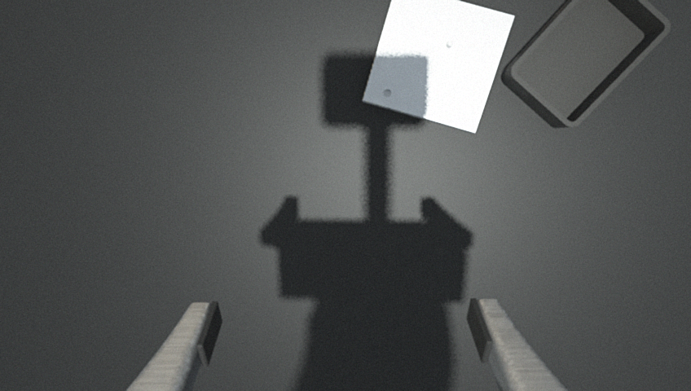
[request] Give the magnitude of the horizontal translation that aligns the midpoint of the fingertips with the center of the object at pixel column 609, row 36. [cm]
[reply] 17.6
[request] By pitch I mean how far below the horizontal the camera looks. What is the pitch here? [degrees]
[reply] 81
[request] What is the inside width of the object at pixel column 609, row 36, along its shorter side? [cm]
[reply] 5.0
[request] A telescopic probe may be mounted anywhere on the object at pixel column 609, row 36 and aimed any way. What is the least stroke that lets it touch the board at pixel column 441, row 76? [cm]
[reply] 0.6
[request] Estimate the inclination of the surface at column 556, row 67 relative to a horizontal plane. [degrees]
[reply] 0
